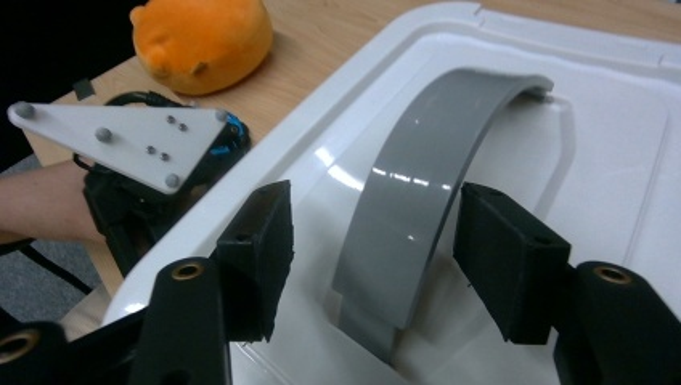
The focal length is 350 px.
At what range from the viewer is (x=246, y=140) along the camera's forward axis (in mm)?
344

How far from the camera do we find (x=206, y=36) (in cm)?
34.6

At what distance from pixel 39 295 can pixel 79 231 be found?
119.8 centimetres

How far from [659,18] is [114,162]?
514 mm

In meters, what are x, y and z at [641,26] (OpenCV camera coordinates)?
(0.315, -0.173, 0.362)

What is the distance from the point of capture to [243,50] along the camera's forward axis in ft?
1.21

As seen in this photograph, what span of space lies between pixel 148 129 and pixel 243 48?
0.22 metres

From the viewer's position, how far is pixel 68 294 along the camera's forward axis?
3.523 feet

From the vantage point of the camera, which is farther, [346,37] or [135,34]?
[346,37]

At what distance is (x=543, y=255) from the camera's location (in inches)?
2.69

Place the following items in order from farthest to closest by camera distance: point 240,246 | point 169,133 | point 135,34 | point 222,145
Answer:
point 135,34 → point 222,145 → point 169,133 → point 240,246

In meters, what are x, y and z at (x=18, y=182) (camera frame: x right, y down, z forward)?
(-0.209, -0.007, 0.225)

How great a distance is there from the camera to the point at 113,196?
0.20m

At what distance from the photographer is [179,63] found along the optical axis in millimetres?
355

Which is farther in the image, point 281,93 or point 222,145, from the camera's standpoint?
point 281,93

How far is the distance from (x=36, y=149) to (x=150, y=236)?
292 millimetres

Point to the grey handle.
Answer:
[434, 199]

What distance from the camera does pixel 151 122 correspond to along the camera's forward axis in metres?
0.18
